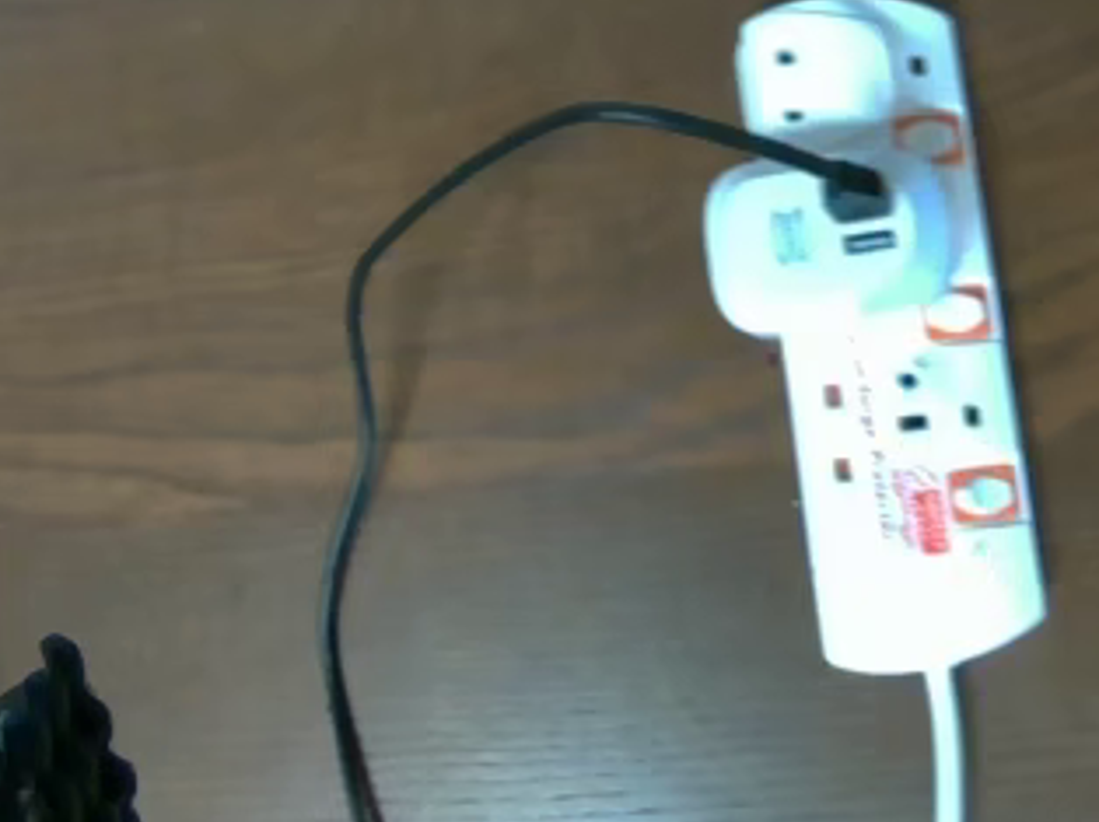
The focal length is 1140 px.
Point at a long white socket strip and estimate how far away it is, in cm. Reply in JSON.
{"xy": [848, 57], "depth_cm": 34.9}
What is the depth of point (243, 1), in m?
0.430
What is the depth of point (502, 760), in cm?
37.5
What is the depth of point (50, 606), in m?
0.416
